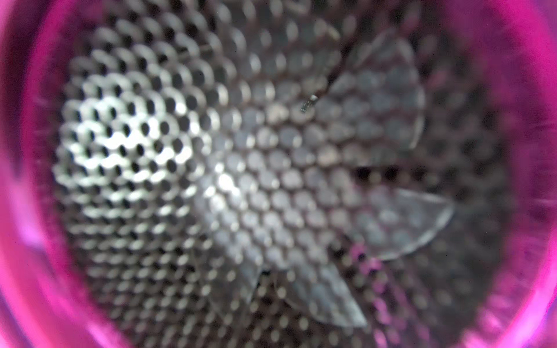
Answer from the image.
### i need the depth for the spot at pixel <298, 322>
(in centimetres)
6.3 centimeters

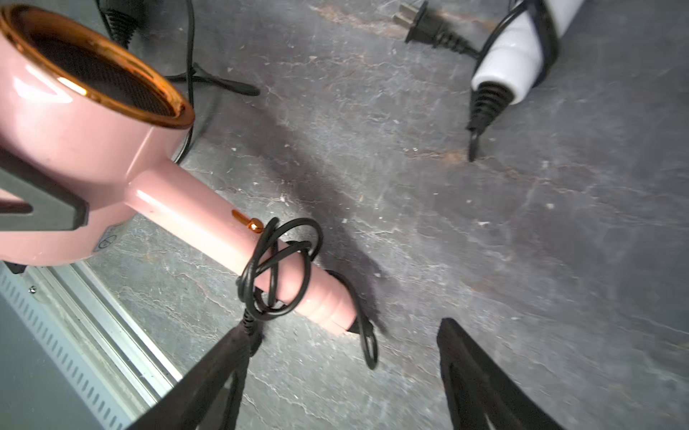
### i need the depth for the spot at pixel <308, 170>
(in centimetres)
22.6 centimeters

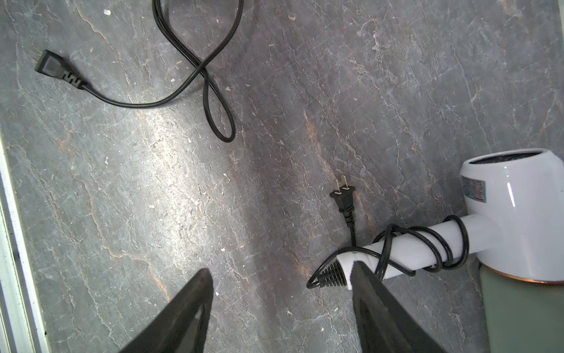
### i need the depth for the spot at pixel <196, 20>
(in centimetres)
23.8 centimeters

